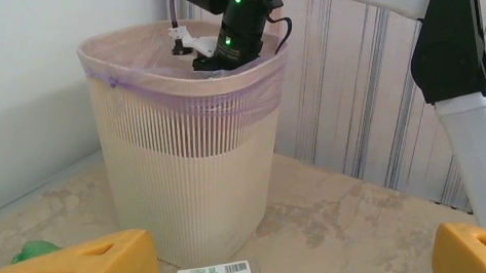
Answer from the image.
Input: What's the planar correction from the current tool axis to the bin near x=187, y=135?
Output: left: 12.0 centimeters and down: 17.3 centimeters
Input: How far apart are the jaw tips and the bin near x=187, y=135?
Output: 39.0 centimeters
